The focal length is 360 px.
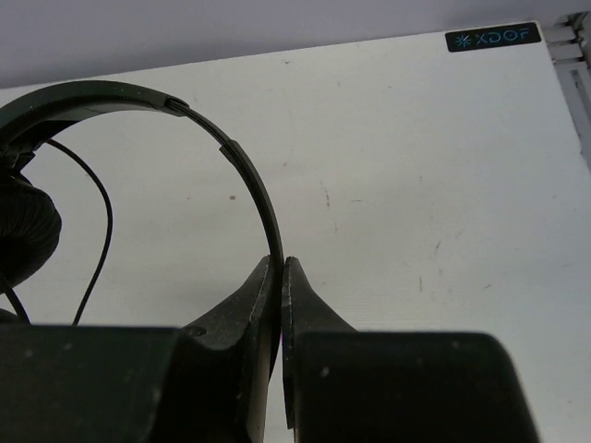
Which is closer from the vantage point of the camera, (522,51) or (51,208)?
(51,208)

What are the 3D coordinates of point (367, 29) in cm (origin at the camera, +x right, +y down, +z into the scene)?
(9.5, -25.8, 47.0)

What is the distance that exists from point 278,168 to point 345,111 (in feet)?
0.36

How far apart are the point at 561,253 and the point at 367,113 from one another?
0.26 m

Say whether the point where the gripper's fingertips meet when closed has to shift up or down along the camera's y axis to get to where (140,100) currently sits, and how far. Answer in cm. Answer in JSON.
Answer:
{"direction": "up", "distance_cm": 5.9}

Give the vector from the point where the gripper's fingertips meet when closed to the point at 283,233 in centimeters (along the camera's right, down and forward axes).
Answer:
(-0.7, -0.9, 25.3)

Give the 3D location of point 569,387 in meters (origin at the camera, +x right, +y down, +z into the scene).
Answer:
(0.239, 0.140, 0.312)

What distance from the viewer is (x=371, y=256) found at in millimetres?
379

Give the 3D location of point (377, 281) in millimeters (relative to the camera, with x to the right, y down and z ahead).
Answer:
(83, 56, 369)

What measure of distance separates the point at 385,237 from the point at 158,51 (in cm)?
40.8

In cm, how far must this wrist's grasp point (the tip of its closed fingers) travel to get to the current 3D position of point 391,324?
24.0

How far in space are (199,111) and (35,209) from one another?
1.195ft

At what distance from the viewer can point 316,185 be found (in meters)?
0.42

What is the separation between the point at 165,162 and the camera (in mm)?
461

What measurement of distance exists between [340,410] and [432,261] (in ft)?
1.20

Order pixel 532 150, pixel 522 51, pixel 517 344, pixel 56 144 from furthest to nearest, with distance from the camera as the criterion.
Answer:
pixel 56 144, pixel 522 51, pixel 532 150, pixel 517 344

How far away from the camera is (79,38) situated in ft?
1.60

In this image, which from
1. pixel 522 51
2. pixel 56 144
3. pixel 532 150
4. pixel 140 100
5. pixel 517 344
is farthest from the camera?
pixel 56 144

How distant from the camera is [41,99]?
120 mm

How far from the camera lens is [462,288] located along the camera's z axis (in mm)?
354

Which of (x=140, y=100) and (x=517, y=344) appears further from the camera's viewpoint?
(x=517, y=344)

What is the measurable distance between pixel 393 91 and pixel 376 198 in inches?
5.81

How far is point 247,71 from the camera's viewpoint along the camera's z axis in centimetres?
49.3

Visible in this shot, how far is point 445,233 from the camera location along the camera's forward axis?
376mm

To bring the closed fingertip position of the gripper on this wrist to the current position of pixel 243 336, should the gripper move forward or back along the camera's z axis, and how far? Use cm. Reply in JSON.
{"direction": "back", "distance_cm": 7.9}

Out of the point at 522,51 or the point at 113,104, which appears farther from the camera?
the point at 522,51

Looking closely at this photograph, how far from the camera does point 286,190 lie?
421 mm
